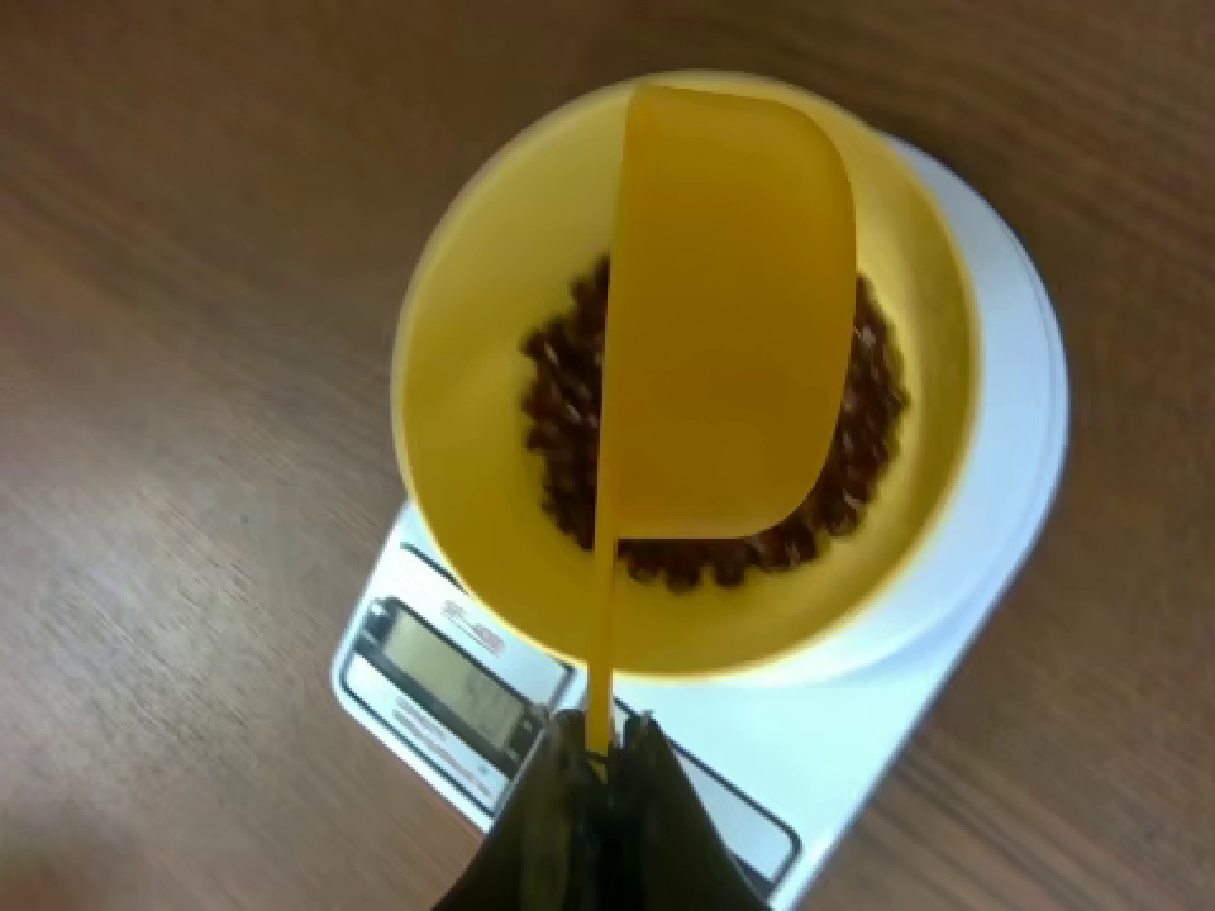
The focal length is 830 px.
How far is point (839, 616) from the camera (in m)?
0.146
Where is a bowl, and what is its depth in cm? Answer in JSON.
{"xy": [525, 229], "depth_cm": 19.2}
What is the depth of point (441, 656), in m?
0.247
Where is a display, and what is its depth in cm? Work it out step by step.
Position in the image: (467, 692)
Opposite edges: (392, 628), (513, 728)
Size in the image = √((513 − 392)² + (728 − 628)²) = 157 px
Actual size ≈ 4.9 cm
Distance from the camera = focal length × actual size ÷ size in the image = 830 × 4.9 ÷ 157 = 25.9 cm
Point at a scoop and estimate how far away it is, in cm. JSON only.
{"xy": [732, 241], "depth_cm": 9.6}
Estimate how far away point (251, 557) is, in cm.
30.0
